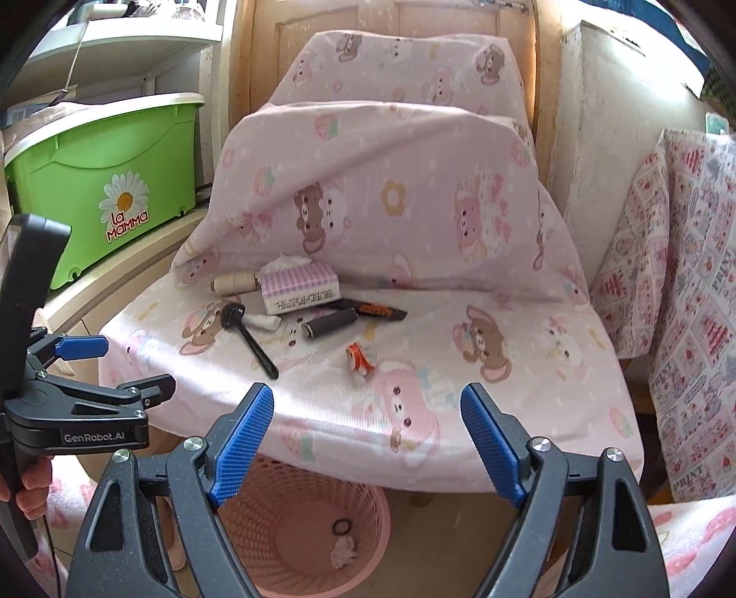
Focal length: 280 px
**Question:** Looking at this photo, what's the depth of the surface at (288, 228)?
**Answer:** Looks like 31.2 centimetres.

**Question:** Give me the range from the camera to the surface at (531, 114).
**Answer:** I'd estimate 39.1 centimetres.

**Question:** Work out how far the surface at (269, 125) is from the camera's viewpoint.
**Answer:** Depth: 24.2 centimetres.

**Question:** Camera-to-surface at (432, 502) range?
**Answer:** That's 47.1 centimetres.

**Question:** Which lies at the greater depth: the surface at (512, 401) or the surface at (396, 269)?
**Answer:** The surface at (396, 269) is further away.

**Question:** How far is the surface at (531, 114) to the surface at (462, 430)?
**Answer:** My estimate is 57.9 centimetres.

